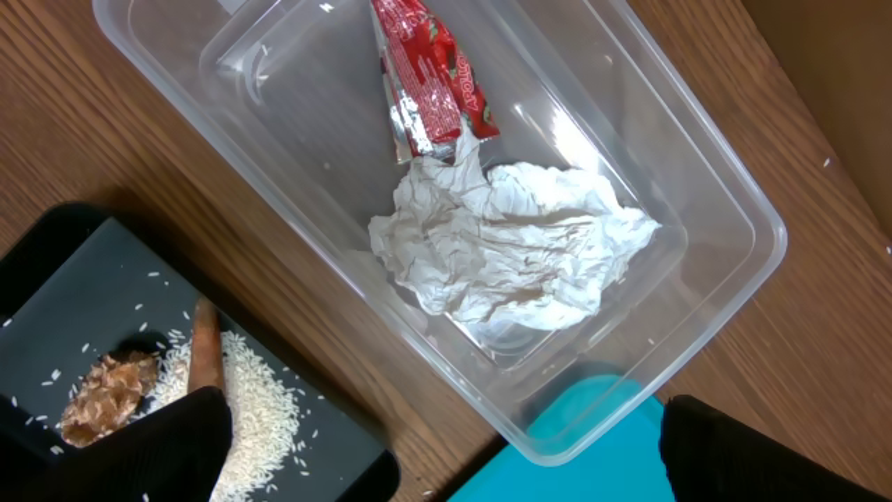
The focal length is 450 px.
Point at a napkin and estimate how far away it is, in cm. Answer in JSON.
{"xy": [508, 258], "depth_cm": 29.3}
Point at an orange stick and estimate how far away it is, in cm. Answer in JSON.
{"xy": [206, 349], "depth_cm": 29.2}
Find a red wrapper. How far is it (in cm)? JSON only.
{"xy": [427, 77], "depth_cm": 27.0}
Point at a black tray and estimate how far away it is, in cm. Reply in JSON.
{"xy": [84, 300], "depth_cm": 29.4}
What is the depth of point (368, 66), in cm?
29.7
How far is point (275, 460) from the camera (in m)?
0.324
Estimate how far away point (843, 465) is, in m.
0.393
